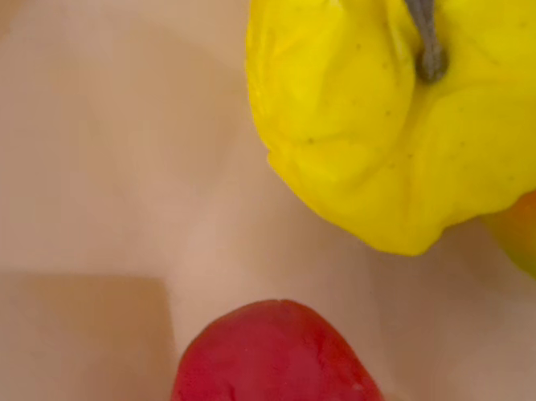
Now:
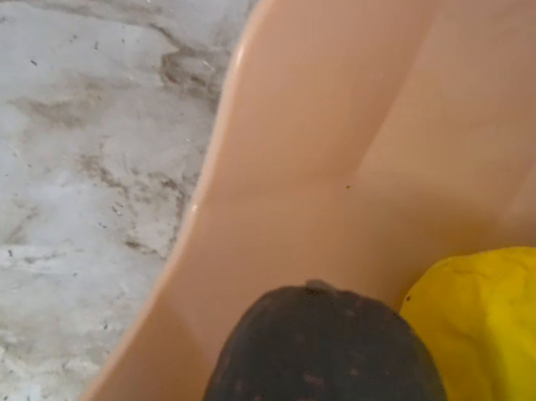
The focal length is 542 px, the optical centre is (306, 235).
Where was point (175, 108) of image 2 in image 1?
out of view
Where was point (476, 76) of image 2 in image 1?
out of view
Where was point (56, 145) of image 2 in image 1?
out of view
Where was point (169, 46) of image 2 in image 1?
out of view
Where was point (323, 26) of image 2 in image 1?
out of view
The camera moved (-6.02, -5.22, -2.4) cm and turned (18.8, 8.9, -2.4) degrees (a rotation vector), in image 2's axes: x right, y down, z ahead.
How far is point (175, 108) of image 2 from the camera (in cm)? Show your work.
In image 1: out of view, so can't triangulate
Estimated depth: about 15.5 cm
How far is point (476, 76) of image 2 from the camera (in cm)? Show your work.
In image 1: out of view, so can't triangulate
Estimated depth: about 13.2 cm
